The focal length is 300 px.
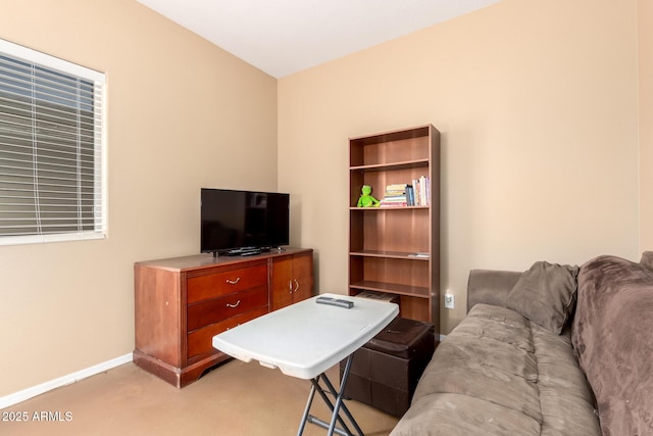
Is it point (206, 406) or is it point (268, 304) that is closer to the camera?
point (206, 406)

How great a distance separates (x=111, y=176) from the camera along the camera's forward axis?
230 centimetres

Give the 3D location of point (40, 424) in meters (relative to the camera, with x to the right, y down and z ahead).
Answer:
(-1.60, 1.15, 1.69)

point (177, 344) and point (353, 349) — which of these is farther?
point (177, 344)

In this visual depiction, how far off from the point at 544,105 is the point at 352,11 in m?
1.73

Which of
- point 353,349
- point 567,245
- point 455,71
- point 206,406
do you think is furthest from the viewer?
point 455,71

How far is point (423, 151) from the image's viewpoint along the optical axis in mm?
2809

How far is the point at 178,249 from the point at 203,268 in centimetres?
71

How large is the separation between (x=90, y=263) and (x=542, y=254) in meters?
3.40

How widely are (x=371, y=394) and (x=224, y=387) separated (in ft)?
3.34

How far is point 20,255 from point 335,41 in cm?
305

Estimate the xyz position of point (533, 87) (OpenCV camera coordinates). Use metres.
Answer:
(1.63, -1.03, 2.39)

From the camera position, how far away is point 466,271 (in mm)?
2678

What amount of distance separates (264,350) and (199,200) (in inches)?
87.9

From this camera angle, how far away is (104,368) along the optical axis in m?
2.25

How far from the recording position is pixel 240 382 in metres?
2.13

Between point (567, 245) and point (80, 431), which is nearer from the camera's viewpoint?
point (80, 431)

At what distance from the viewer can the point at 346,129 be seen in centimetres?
331

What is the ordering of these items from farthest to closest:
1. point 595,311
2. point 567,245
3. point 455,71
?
point 455,71, point 567,245, point 595,311

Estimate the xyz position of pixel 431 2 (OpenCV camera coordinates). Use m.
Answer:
(0.86, -1.77, 2.49)

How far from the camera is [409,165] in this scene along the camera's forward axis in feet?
9.23

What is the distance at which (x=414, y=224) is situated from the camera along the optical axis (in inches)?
113

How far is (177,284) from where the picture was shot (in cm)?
205
